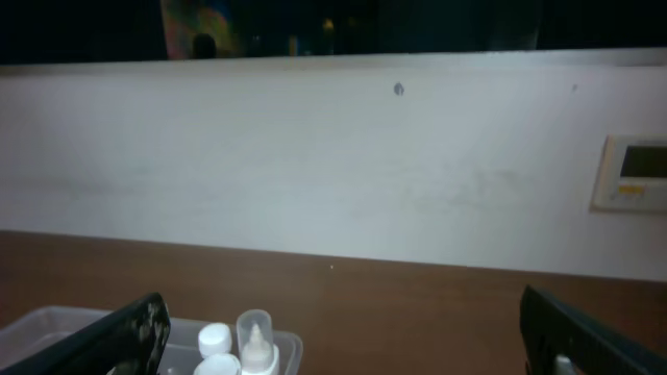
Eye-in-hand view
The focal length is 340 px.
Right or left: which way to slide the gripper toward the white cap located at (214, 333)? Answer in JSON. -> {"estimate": "left"}
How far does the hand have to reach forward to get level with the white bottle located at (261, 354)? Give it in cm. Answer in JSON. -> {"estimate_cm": 13.6}
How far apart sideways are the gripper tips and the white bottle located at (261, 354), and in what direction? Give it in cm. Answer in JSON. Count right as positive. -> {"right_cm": -6.2}
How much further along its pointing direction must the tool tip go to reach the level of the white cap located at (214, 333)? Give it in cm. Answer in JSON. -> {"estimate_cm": 16.3}
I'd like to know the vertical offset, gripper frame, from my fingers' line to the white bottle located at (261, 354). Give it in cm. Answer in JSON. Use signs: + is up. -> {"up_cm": -18.7}
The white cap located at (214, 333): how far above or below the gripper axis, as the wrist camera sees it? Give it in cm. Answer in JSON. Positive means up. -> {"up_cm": -19.2}
